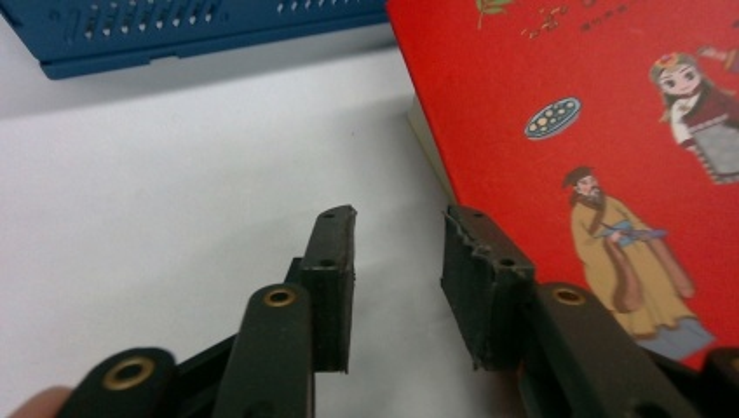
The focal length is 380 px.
Q: Need the closer of pixel <246, 18> and pixel <201, 302> to the camera.
A: pixel <201, 302>
Q: Need the closer of pixel <115, 180> and pixel <54, 296> to the camera.
A: pixel <54, 296>
Q: How far from the camera would you say pixel <182, 274> is (cm)?
A: 11.7
Q: Straight-line distance, pixel <706, 277> to pixel <54, 296> (cm)?
A: 16.8
